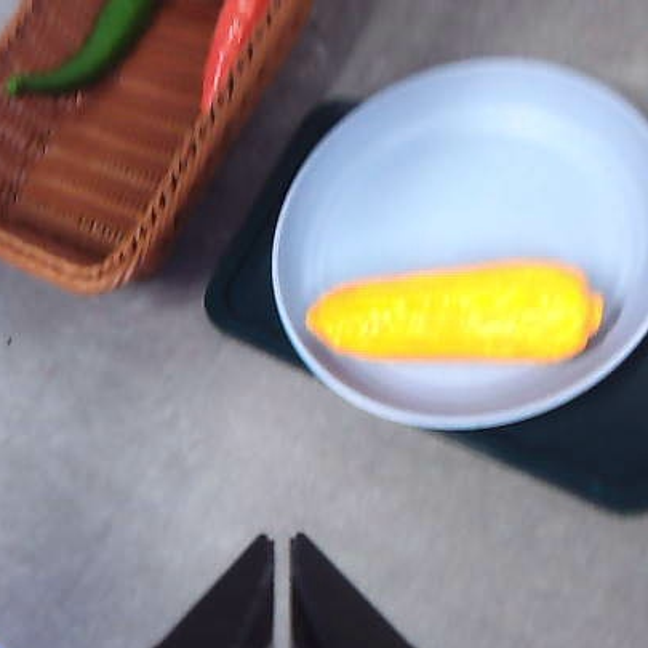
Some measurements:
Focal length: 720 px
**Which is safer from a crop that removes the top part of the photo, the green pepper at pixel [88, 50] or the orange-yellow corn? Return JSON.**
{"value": "the orange-yellow corn"}

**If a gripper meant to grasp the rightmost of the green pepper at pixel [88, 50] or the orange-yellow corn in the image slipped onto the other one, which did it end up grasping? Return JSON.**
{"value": "the green pepper"}

